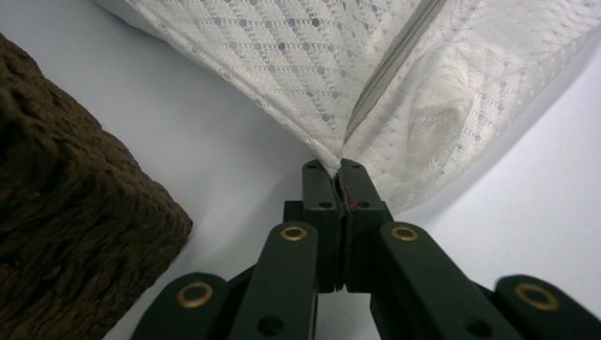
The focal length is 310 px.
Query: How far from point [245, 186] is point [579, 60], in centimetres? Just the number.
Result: 15.0
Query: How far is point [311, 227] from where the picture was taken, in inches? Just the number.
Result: 2.8
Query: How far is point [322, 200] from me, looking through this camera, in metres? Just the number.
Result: 0.079
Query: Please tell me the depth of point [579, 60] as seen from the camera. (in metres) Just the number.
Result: 0.131
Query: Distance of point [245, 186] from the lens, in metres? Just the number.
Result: 0.117
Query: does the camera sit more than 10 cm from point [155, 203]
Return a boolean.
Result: False
